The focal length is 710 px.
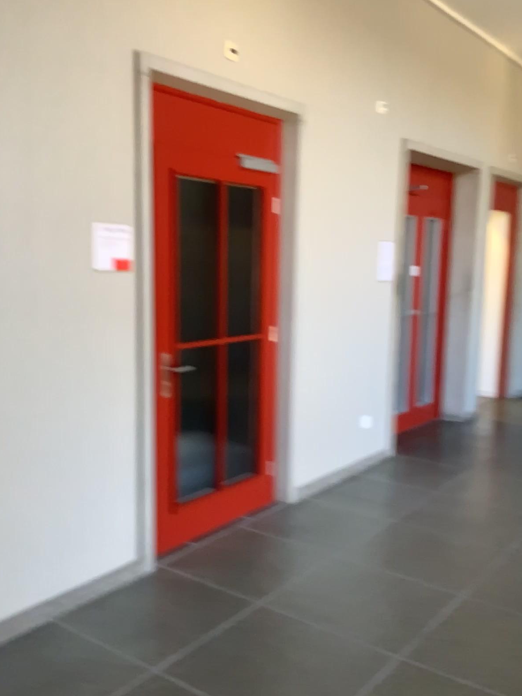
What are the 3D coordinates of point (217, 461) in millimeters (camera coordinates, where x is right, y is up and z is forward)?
(-264, -690, 4327)

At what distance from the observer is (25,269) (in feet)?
9.38

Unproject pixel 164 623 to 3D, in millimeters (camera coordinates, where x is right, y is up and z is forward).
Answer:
(-413, -1179, 3035)

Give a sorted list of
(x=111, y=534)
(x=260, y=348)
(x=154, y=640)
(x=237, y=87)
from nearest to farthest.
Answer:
(x=154, y=640), (x=111, y=534), (x=237, y=87), (x=260, y=348)

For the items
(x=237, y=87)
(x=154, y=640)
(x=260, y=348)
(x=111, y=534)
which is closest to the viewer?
(x=154, y=640)

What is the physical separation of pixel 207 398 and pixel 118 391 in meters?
1.03

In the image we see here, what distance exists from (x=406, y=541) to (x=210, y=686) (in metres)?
1.71

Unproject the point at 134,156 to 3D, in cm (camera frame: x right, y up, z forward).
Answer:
(-59, 89, 331)

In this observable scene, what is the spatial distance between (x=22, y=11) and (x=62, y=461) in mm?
1820

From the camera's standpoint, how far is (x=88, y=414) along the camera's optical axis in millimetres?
3194

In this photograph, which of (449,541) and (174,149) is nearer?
(174,149)

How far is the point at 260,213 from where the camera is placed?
4365mm

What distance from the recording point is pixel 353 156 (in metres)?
4.85

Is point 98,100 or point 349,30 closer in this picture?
point 98,100

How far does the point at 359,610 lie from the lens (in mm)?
3199

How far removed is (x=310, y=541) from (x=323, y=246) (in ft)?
6.03

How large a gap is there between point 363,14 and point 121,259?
2766 millimetres

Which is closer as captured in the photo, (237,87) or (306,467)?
(237,87)

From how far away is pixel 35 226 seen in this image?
2.88 metres

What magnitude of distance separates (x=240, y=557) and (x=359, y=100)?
10.2ft

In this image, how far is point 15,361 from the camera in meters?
2.86

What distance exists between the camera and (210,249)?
13.7 feet

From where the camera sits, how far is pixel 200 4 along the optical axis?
354 cm
